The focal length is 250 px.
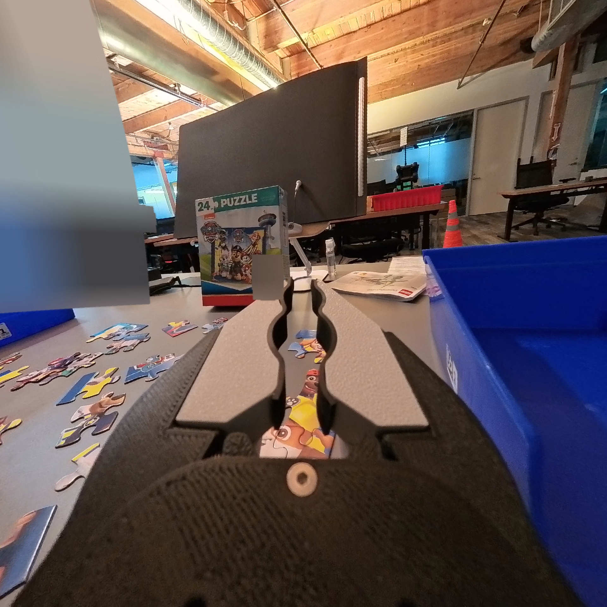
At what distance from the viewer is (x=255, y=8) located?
11.354ft

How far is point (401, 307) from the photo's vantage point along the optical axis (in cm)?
41.1

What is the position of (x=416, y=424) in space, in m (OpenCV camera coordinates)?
(0.028, 0.030, 0.064)

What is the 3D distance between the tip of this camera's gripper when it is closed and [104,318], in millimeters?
623

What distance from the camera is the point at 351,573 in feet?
0.13

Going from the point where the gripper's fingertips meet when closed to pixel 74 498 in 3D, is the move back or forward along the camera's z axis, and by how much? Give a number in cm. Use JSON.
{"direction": "forward", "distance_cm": 3.2}

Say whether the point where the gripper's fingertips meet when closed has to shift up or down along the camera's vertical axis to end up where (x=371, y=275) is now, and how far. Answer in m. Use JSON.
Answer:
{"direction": "up", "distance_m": 0.050}

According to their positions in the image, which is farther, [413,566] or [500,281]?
[500,281]

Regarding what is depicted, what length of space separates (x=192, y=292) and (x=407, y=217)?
1565 mm

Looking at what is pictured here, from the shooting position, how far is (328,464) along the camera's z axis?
5.2cm

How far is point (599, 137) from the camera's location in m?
4.60

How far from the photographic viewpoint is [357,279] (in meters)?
0.57

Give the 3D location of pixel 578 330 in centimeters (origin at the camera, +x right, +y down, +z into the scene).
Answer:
(31.0, 3.0, 28.7)

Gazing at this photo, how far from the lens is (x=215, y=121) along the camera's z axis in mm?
588

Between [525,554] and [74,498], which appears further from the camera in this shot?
[74,498]

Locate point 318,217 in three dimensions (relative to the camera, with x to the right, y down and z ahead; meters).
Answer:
(0.029, -0.164, 0.484)

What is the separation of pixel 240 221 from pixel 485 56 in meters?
7.13

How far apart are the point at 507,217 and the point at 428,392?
4.73 meters

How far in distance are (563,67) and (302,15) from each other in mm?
4331

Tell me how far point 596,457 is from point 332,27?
5802 millimetres

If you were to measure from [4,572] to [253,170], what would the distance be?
23.34 inches

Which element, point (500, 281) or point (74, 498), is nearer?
point (74, 498)

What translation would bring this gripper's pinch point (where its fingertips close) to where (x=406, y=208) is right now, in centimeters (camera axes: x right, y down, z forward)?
(62.7, -56.5, 140.0)

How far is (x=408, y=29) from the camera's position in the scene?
4.00m

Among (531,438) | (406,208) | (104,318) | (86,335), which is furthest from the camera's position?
(406,208)

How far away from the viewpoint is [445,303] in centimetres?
17.6

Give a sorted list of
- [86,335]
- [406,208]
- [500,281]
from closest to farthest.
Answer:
[500,281] < [86,335] < [406,208]
